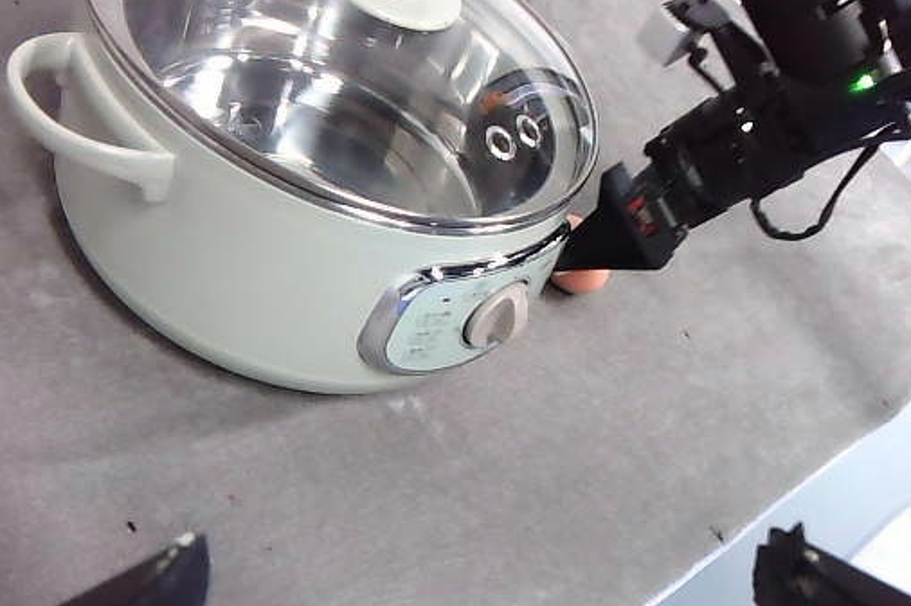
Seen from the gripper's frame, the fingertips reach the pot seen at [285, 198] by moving 8 cm to the left, 3 cm up and 20 cm forward.
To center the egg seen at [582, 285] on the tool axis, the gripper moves 6 cm to the right and 5 cm down.
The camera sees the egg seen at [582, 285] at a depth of 54 cm.
